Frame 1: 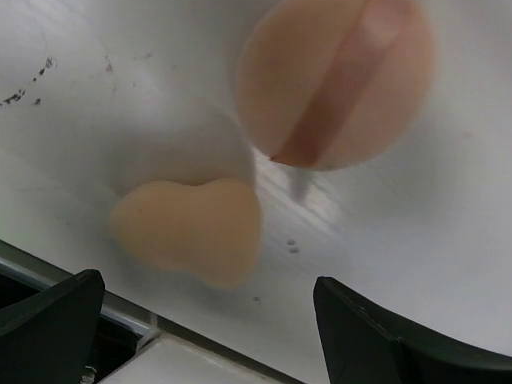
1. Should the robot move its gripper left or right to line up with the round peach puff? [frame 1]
right
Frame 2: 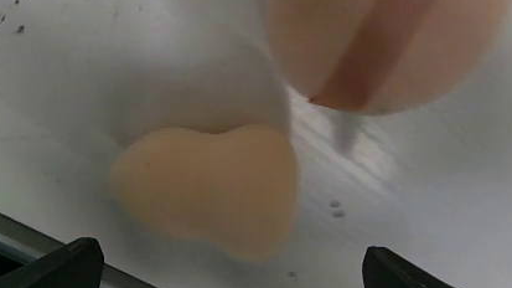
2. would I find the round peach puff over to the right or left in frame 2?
right
